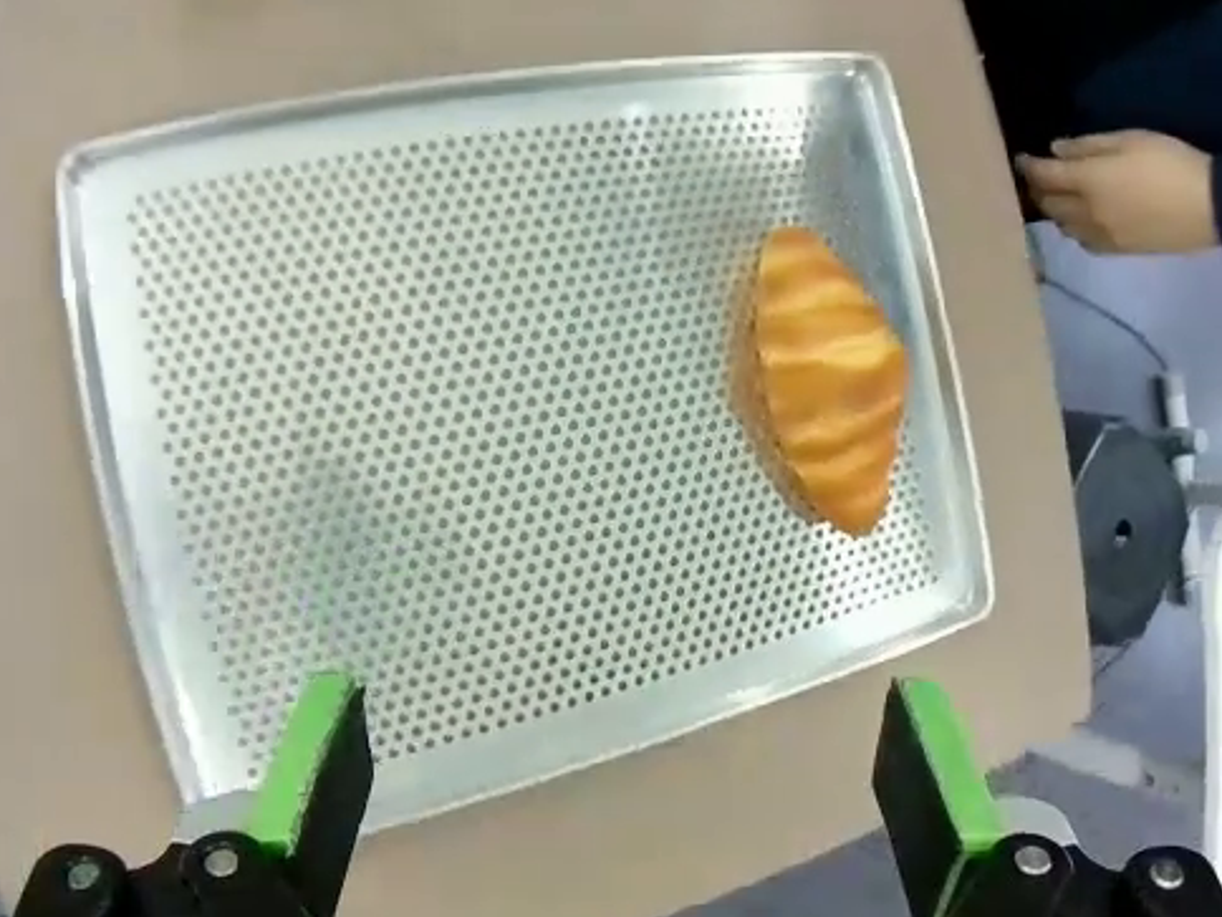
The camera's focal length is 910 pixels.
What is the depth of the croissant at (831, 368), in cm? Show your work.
Physical size: about 13.1 cm
Opposite edges: (824, 243), (840, 528)
Apparent size = sqrt((840 - 824)^2 + (528 - 243)^2) = 285 px
Distance from the camera = focal length * physical size / apparent size = 910 * 13.1 / 285 = 41.8 cm
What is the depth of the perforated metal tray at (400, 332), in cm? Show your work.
Physical size: about 30.8 cm
Opposite edges: (459, 81), (591, 760)
Apparent size = sqrt((591 - 459)^2 + (760 - 81)^2) = 692 px
Distance from the camera = focal length * physical size / apparent size = 910 * 30.8 / 692 = 40.5 cm
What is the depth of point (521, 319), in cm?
39.2
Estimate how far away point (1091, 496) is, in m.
1.10
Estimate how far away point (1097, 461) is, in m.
1.10
